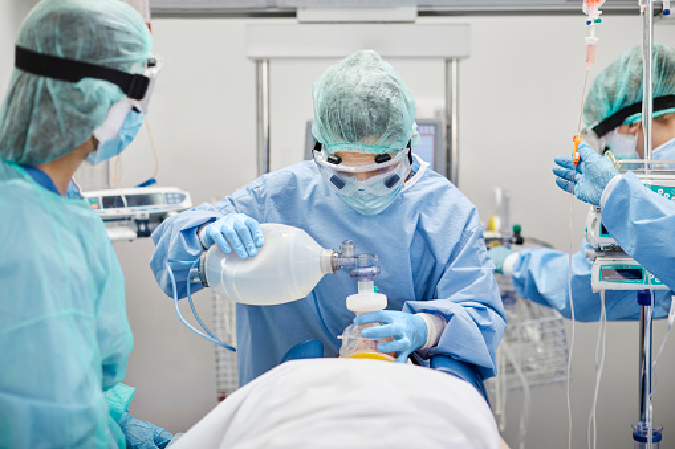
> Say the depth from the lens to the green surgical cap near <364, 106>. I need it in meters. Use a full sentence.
The green surgical cap near <364, 106> has a depth from the camera of 1.934 meters.
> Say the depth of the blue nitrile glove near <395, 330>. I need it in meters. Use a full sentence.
The blue nitrile glove near <395, 330> has a depth from the camera of 1.823 meters.
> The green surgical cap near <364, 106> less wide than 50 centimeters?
Yes
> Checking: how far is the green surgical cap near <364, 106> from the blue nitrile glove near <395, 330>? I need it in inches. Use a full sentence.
The blue nitrile glove near <395, 330> lies at a distance from the green surgical cap near <364, 106> of about 17.8 inches.
